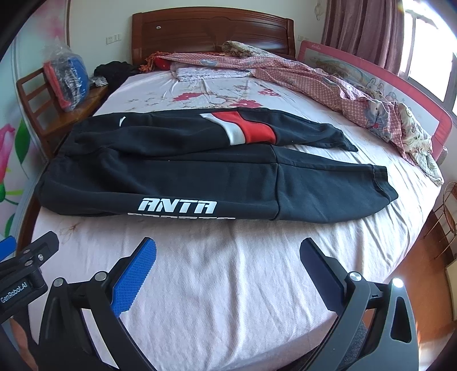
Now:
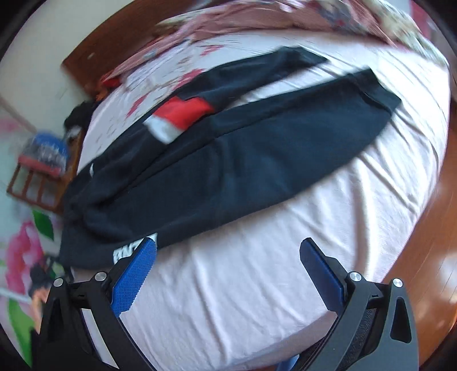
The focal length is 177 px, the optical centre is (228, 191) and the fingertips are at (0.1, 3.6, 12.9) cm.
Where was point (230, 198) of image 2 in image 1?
[289, 206]
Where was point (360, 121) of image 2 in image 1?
[369, 198]
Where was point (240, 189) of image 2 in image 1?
[296, 204]
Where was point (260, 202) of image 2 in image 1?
[309, 218]
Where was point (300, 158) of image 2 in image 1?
[331, 203]
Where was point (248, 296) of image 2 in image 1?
[277, 290]
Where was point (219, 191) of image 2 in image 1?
[277, 199]
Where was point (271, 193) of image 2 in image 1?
[316, 215]
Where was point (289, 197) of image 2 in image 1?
[321, 224]
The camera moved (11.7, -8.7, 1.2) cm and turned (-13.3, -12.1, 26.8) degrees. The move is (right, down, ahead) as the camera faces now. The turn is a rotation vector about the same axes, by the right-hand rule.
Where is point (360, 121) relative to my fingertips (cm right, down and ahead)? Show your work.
In image 1: (369, 198)
Lens distortion: too large to triangulate
Estimated depth ≈ 18.7 cm
Right of the camera ≈ 19.1 cm
Down from the camera ≈ -10.2 cm
Offset = (right, down, depth) − fingertips = (19.1, -10.2, 18.7) − (0.1, 3.6, 12.9) = (19.0, -13.8, 5.8) cm
Is that point where the fingertips would close? no
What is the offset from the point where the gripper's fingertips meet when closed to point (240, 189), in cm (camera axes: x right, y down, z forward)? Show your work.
In image 1: (296, 204)
Lens distortion: small
With the camera's turn undone = (296, 204) rotated by (13.3, 12.1, -26.8) degrees = (333, 116)
Disparity in x = 333 − 240 = 93 px
Pixels from centre = 333 − 228 = 105 px
Depth = (focal length × move right − pixels from centre × move ahead) / disparity = (177 × 11.7 − 105 × 1.2) / 93 = (2070.9 − 126) / 93 = 1944.9 / 93 = 20.9 cm
Right of the camera = (x − centre x) × depth / focal length = (240 − 228) × 20.9 / 177 = 1.4 cm
Down from the camera = (y − centre y) × depth / focal length = (189 − 191) × 20.9 / 177 = -0.2 cm
Offset = (right, down, depth) − fingertips = (1.4, -0.2, 20.9) − (0.1, 3.6, 12.9) = (1.3, -3.8, 8.0) cm
Is that point where the fingertips would close? no
